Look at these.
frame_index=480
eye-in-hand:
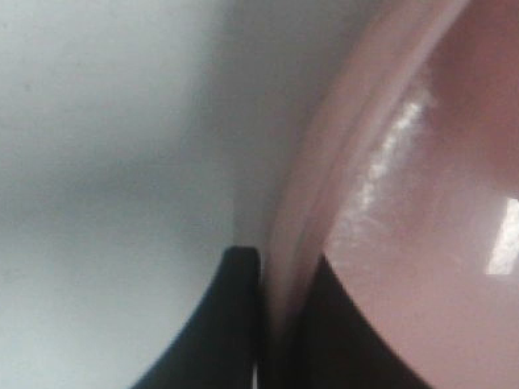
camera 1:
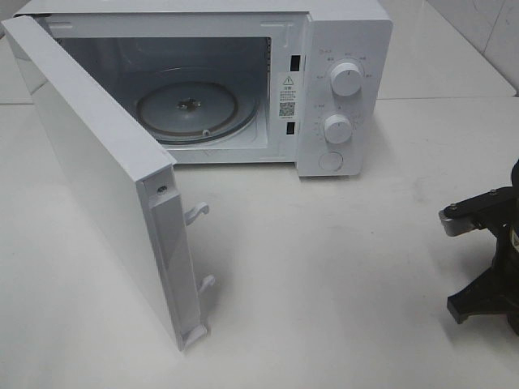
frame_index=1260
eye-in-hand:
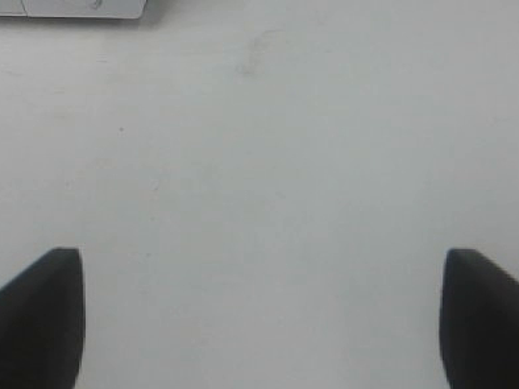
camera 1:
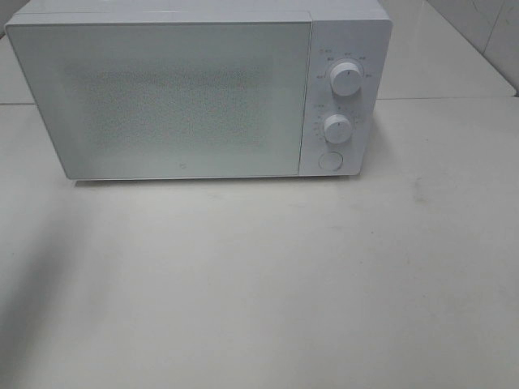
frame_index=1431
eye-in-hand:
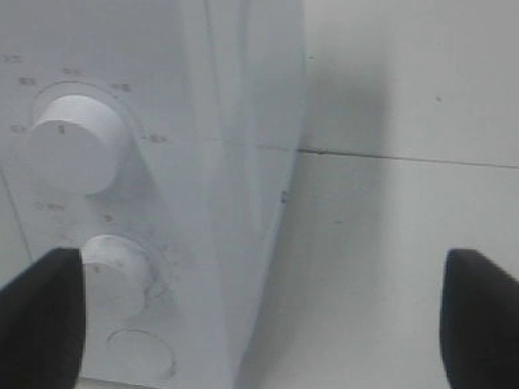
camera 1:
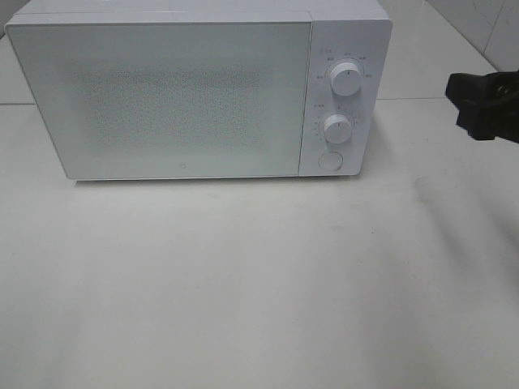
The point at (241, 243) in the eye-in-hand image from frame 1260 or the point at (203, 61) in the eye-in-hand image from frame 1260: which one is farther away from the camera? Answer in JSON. {"answer": "point at (203, 61) in the eye-in-hand image from frame 1260"}
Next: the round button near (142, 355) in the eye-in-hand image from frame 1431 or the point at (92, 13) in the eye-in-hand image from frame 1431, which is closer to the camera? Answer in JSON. {"answer": "point at (92, 13) in the eye-in-hand image from frame 1431"}
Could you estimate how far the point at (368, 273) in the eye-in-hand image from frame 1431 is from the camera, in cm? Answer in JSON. {"answer_cm": 44.9}
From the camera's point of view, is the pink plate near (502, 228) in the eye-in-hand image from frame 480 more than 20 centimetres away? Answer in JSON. {"answer": false}
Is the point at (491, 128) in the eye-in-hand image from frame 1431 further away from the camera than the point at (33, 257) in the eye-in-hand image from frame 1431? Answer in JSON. {"answer": true}
